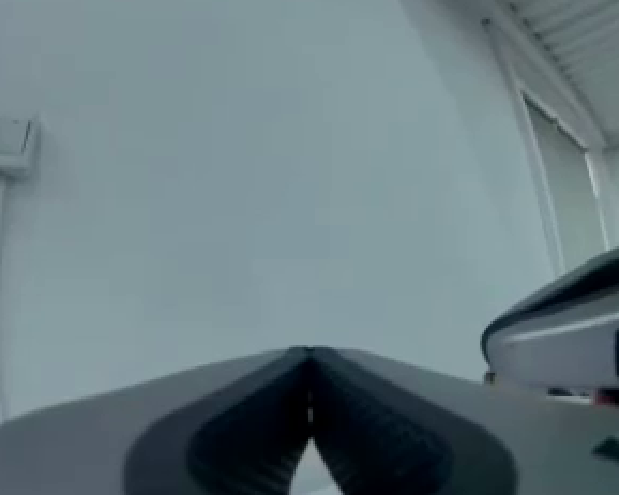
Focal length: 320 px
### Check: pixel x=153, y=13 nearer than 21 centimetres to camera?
no

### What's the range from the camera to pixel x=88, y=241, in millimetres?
Pixel x=88, y=241 sits 395 millimetres from the camera.

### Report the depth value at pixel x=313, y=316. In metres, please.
The camera sees pixel x=313, y=316 at a depth of 0.577 metres.

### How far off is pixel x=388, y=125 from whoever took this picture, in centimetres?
The range from the camera to pixel x=388, y=125 is 77.8 centimetres.

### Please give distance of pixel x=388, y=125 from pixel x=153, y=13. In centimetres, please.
A string stretched from pixel x=388, y=125 to pixel x=153, y=13 would measure 60.0 centimetres.

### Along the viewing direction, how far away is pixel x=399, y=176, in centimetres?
Looking through the camera, pixel x=399, y=176 is about 77.0 centimetres away.

